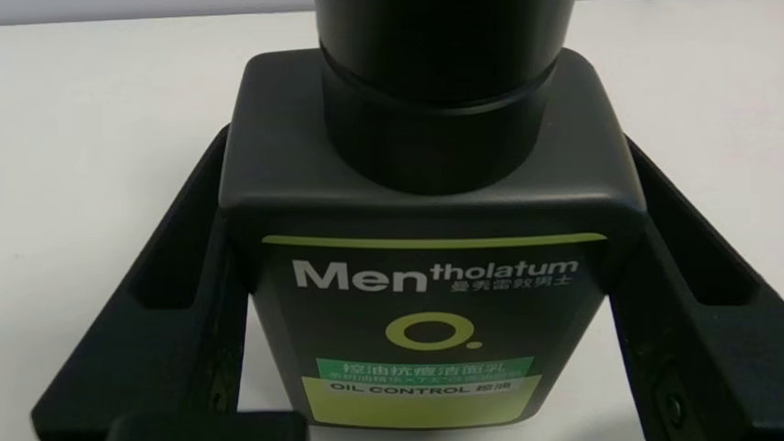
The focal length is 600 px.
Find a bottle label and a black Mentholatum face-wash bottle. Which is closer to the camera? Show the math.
Bottle label: pixel (430, 325), depth ~ 10.7 cm
Black Mentholatum face-wash bottle: pixel (434, 203), depth ~ 8.5 cm
Compare the depths: 8.5 < 10.7
Closer: black Mentholatum face-wash bottle
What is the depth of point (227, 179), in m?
0.09
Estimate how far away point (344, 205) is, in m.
0.09
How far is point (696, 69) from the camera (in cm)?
24.5
